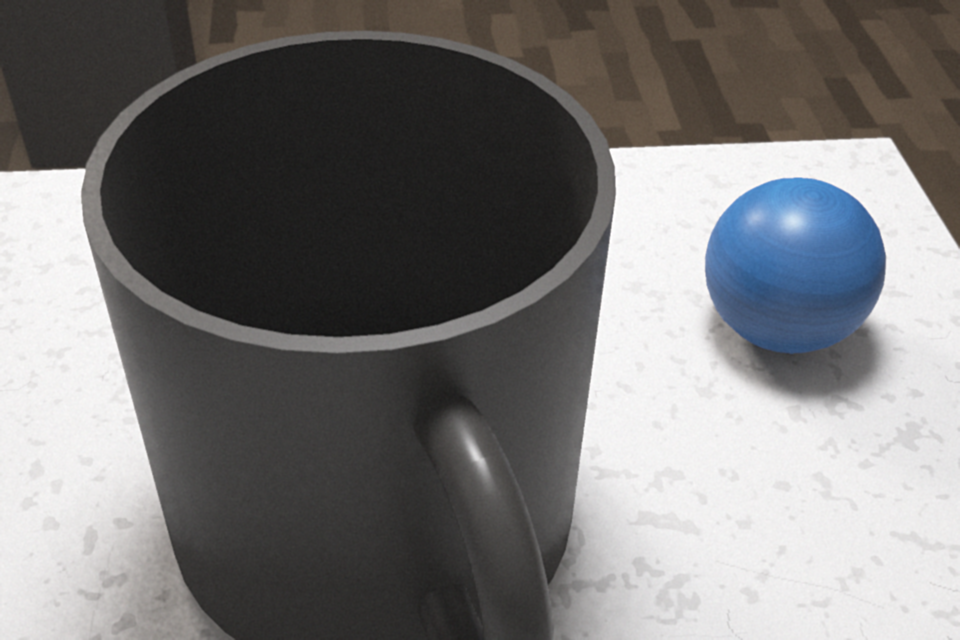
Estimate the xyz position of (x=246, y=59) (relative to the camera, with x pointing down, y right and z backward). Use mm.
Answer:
(-49, -44, -214)

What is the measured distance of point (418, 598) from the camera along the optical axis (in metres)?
0.204

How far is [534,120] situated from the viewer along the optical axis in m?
0.214

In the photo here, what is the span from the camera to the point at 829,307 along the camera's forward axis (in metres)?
0.260

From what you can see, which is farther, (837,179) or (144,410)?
(837,179)

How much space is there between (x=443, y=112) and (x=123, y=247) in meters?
0.068

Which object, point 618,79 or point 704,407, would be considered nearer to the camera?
point 704,407

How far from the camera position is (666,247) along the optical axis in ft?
1.036

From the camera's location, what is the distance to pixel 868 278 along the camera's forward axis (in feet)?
0.859

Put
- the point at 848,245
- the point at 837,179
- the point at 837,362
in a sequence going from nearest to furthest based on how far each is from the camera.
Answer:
the point at 848,245 < the point at 837,362 < the point at 837,179

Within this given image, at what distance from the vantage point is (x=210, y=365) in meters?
0.166

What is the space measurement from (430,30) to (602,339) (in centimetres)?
188.2

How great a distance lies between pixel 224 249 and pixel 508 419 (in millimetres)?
86

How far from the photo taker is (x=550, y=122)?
210 millimetres

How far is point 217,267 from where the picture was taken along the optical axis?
0.781 ft

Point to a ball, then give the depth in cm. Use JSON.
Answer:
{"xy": [795, 265], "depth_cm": 25.8}

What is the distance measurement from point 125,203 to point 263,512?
0.059 meters

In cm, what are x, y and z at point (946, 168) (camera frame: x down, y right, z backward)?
(-24.1, 74.4, -182.0)
